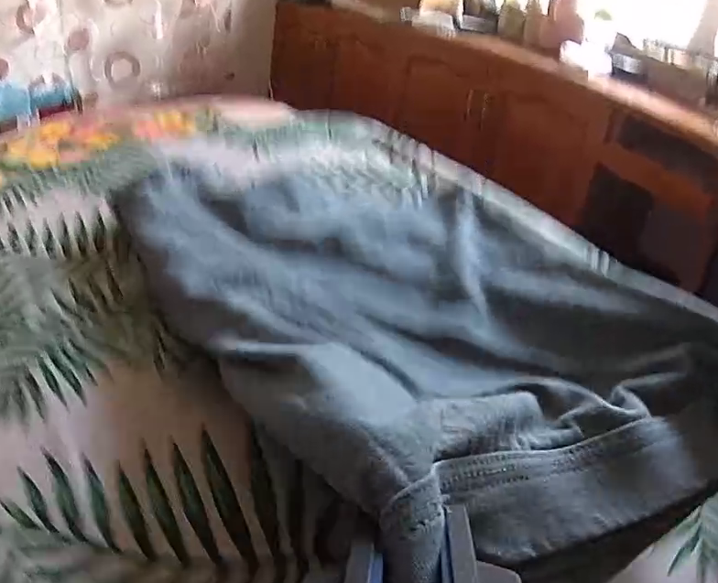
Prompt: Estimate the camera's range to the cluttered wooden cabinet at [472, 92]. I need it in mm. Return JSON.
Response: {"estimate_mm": 1406}

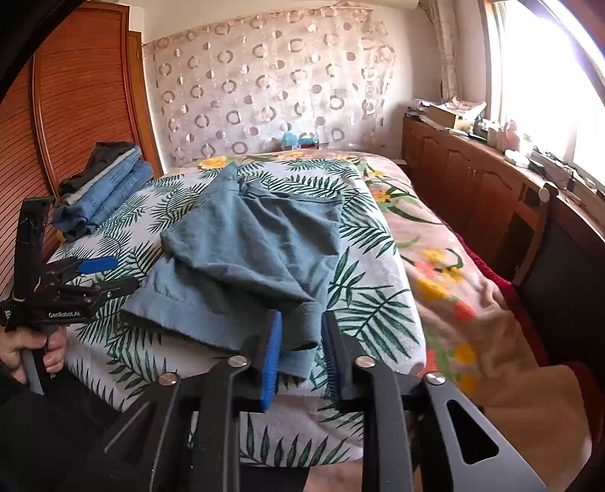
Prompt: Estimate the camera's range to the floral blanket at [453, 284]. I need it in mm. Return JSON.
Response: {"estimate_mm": 577}

